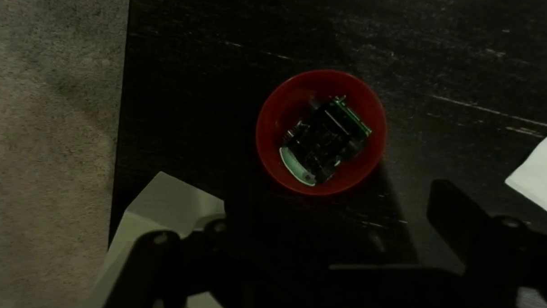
**From this vantage point, how far off is the spot at pixel (149, 195)?**
330 mm

**From where this photo was taken, how far away is the orange bowl at (273, 118)?**
331 mm

**From this vantage point, how far off is the spot at pixel (21, 69)?**
784 mm

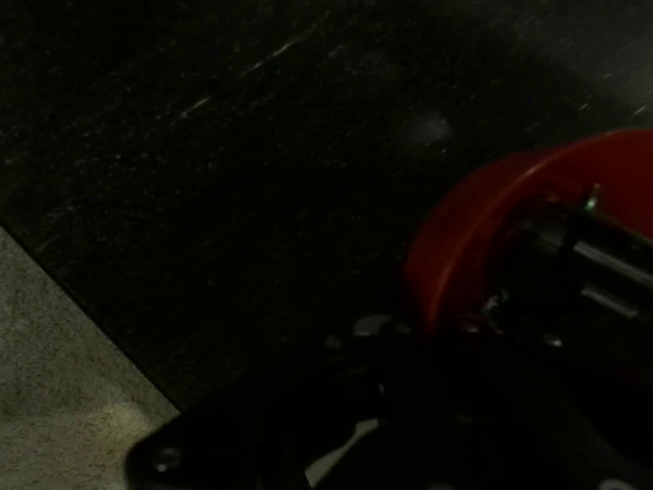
**From this vantage point, how far off is the spot at pixel (59, 184)?**
224 mm

**From where this photo was taken, how far away is the spot at pixel (292, 75)?**
241 mm

**From this vantage point, how far off is the spot at pixel (589, 123)?**
303 mm

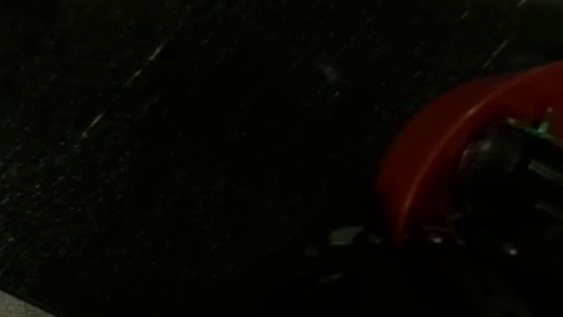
**From this vantage point, how far off is the spot at pixel (345, 95)?**
270 mm

**From where this photo was taken, how far away is the spot at pixel (128, 127)?**
240 mm

**From this vantage point, how far off is the spot at pixel (48, 232)?**
245 mm

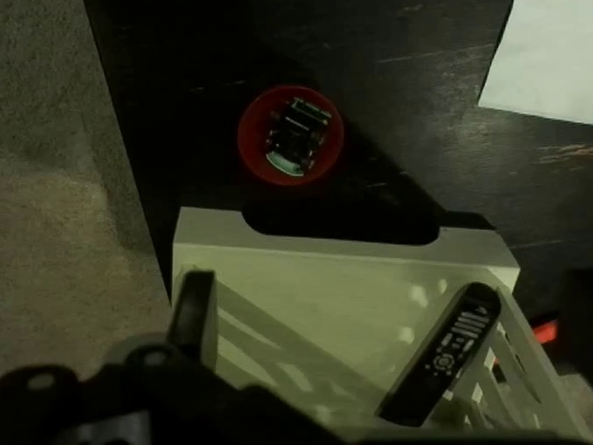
**From this vantage point, how far off is the spot at pixel (335, 43)?**
713 mm

**From where this photo was taken, how far away is the black remote at (446, 356)?**
818 mm

**From this vantage point, how far off is the spot at pixel (397, 251)?**
775 mm

